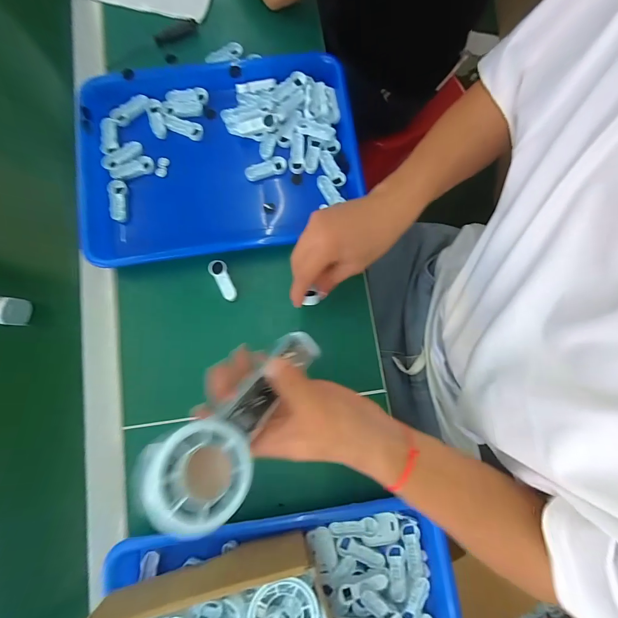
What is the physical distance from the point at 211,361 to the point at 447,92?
711mm

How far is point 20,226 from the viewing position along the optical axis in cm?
106.3

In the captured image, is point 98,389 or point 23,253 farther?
point 23,253

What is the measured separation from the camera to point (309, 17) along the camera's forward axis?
1.455ft

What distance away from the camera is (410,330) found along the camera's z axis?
17.81 inches

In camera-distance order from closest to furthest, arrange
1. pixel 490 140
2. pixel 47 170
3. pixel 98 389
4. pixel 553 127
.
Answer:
pixel 553 127
pixel 490 140
pixel 98 389
pixel 47 170

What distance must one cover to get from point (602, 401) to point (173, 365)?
39.0 centimetres

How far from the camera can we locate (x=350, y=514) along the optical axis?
333 mm

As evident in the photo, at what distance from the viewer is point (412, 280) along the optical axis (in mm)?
463

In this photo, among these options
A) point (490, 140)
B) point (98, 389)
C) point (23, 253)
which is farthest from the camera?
point (23, 253)

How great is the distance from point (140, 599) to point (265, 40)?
668 millimetres

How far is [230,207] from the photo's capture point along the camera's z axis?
413mm

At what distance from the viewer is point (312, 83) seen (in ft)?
1.368

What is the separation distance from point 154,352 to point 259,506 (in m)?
0.212

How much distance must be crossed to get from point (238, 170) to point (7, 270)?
4.008 feet

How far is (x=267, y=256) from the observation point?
0.397 m

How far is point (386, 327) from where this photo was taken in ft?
1.578

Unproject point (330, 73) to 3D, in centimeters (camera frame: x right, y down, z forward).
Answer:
(2.7, -30.0, 41.7)

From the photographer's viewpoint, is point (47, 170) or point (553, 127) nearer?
point (553, 127)

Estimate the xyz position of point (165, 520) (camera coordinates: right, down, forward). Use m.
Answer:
(-0.076, 0.112, 0.172)

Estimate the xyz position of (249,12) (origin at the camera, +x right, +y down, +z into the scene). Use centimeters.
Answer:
(-8.2, -41.1, 45.2)

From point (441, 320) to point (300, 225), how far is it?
20.2 cm

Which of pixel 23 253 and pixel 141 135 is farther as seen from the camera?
pixel 23 253
